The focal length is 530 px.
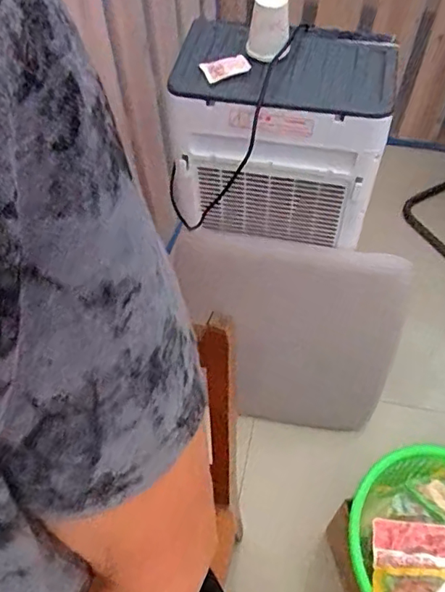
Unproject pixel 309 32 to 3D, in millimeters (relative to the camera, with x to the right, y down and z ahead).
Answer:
(152, -460, 930)

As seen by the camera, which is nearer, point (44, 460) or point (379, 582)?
point (44, 460)

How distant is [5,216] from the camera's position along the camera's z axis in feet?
0.427

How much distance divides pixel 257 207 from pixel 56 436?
0.873 meters

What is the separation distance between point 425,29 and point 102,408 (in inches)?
66.07

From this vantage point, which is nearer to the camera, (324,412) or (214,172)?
(214,172)

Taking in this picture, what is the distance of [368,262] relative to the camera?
40.49 inches

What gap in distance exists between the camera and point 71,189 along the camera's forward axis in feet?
0.493

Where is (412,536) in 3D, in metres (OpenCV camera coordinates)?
(0.289, 0.368, 0.805)

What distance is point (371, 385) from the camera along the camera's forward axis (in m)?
1.201

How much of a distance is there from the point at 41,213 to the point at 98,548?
0.602 ft

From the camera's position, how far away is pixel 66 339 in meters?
0.170

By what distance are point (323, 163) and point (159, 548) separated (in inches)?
29.42

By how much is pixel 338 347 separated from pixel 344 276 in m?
0.197

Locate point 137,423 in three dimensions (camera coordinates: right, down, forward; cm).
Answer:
(-3.4, 5.0, 20.8)

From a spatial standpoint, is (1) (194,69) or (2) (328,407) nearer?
(1) (194,69)

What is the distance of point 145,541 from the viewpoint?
25.4 cm

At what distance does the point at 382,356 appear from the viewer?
1156mm

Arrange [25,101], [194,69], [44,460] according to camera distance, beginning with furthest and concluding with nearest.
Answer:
[194,69] > [44,460] > [25,101]

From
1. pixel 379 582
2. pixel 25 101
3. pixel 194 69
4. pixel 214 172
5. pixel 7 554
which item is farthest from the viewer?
pixel 214 172

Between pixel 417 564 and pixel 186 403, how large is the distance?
0.723 m

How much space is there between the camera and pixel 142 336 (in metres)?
0.193

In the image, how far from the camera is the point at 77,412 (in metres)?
0.186
